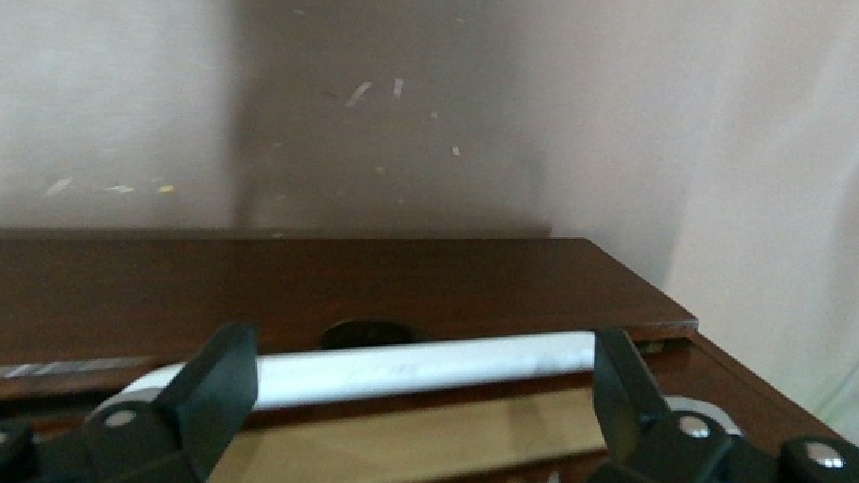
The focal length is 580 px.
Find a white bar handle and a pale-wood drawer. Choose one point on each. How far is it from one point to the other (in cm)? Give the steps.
White bar handle: pixel (437, 365), depth ≈ 18.2 cm
Pale-wood drawer: pixel (407, 442), depth ≈ 18.3 cm
Offset across the image ≈ 2.7 cm
Depth offset = 18.3 - 18.2 = 0.1 cm
Straight-line distance = sqrt(offset across the image^2 + depth offset^2) = sqrt(2.7^2 + 0.1^2) = 2.7 cm
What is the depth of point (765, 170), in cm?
42.0
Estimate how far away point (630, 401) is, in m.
0.12
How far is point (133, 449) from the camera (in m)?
0.10
